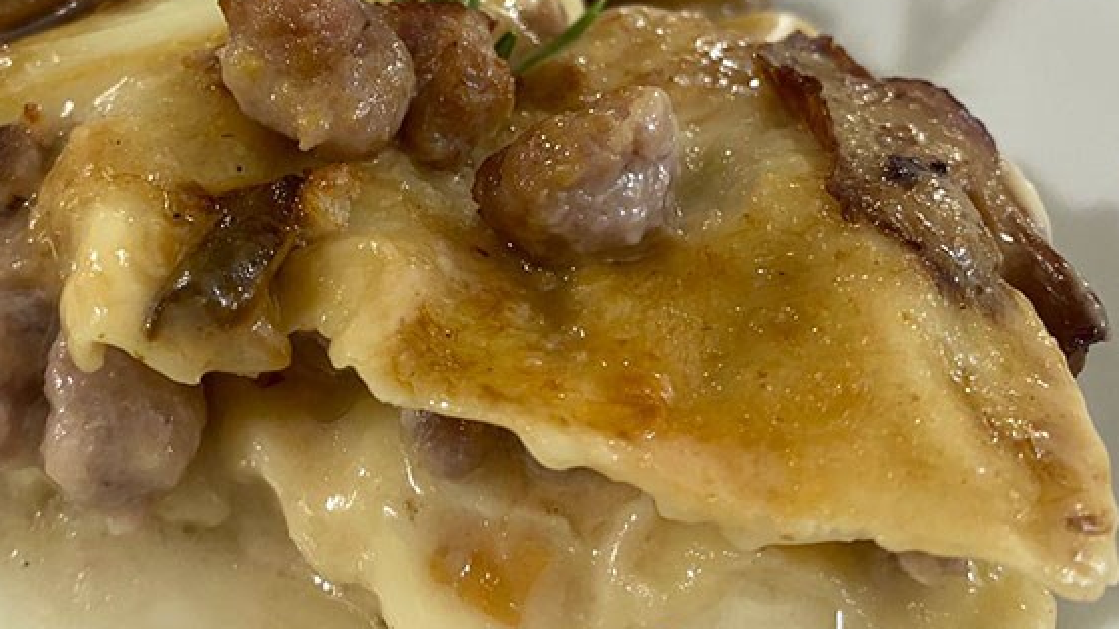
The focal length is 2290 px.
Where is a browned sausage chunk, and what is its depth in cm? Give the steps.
Location: (585, 177)
Edge pixels: (489, 224), (678, 133)
Apparent size = √((678 − 489)² + (224 − 133)²) = 210 px
Actual size ≈ 1.9 cm
Distance = focal length × actual size ÷ apparent size = 2290 × 1.9 ÷ 210 = 20.7 cm
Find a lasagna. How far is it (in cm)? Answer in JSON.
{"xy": [402, 328], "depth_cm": 21.0}
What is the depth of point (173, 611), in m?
0.236
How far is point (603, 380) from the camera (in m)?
0.205
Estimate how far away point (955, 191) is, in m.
0.220
